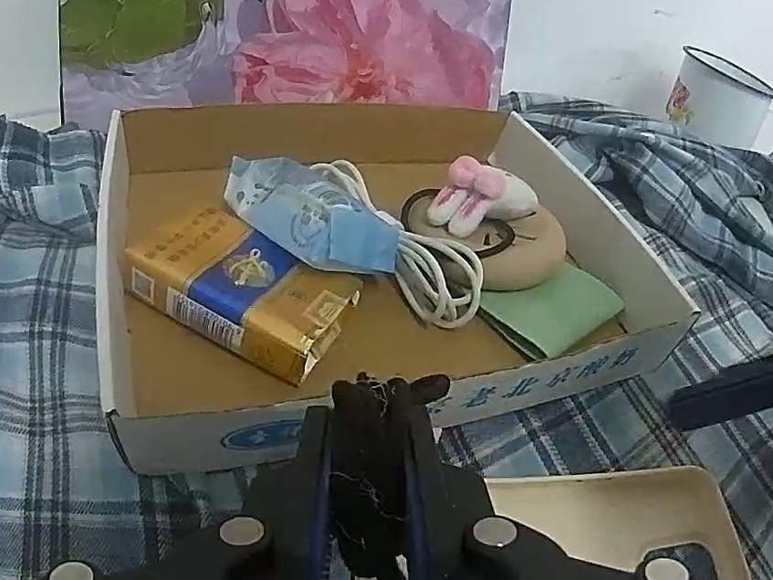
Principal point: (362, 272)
What translation vector, in cm, points from the camera to the white enamel mug? Axes: x right, y down, z forward.

(31.7, -15.3, 40.6)

quick one: x, y, z of the light blue pouch from the camera in cm? axes x right, y down, z forward.

(-3.7, -3.4, 23.0)

